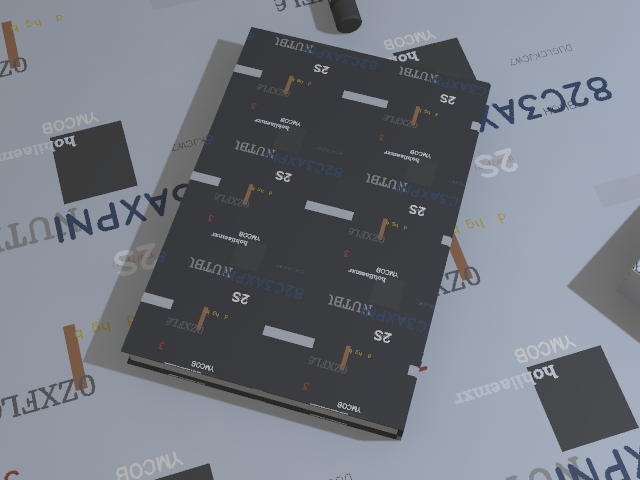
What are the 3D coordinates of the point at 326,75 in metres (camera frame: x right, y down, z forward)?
(0.003, -0.087, 0.508)

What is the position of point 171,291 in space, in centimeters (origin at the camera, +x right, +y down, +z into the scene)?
(-7.0, 2.4, 45.1)

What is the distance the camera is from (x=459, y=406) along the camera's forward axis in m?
0.445

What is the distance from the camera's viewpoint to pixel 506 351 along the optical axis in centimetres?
45.8

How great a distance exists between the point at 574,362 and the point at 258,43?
23.3 centimetres

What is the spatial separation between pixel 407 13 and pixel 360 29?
0.030 m

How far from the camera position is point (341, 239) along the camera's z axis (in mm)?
464

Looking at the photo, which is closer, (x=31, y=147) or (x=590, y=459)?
(x=590, y=459)

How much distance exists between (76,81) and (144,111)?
1.71 inches

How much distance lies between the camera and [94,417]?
0.441m

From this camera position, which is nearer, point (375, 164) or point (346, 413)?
point (346, 413)

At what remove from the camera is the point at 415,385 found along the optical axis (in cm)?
45.0

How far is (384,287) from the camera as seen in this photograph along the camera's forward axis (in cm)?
45.3

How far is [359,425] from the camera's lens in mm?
440

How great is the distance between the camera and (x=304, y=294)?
0.451 metres

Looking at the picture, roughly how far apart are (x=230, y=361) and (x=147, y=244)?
0.274 ft

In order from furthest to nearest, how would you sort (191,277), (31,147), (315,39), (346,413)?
(315,39)
(31,147)
(191,277)
(346,413)

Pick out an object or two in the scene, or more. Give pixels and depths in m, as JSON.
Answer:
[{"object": "book", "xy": [314, 233], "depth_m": 0.466}]
